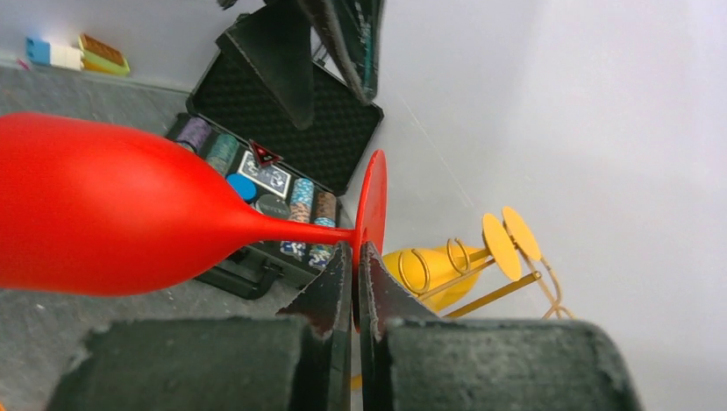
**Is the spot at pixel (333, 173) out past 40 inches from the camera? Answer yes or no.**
no

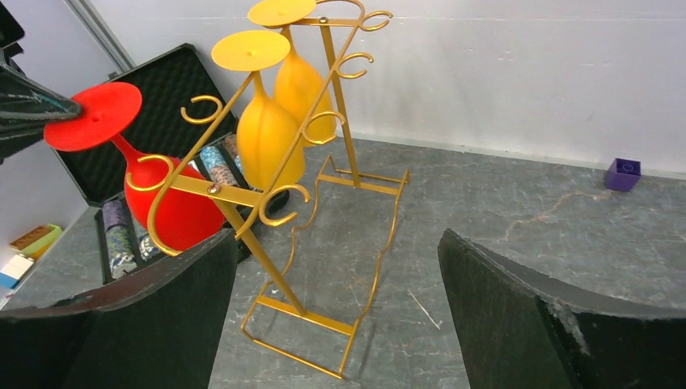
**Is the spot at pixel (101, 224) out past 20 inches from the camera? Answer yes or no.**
yes

